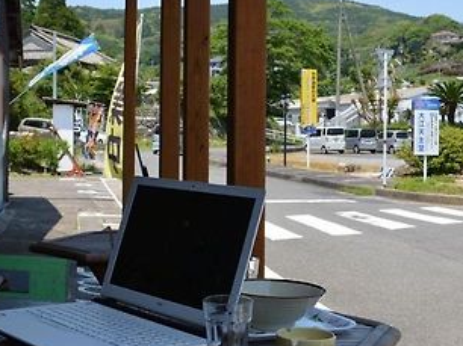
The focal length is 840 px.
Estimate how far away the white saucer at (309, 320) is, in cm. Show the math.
Edge pixels: (249, 329), (356, 323)
Real size ~ 30.0 cm
Apparent size = sqrt((356 - 249)**2 + (329 - 323)**2) = 107 px
Distance from the camera = focal length * real size / apparent size = 840 * 30.0 / 107 = 235.5 cm
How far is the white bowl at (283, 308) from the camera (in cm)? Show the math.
Edge pixels: (241, 292), (325, 292)
Real size ~ 22.2 cm
Apparent size = 325 - 241 = 84 px
Distance from the camera = focal length * real size / apparent size = 840 * 22.2 / 84 = 222.0 cm
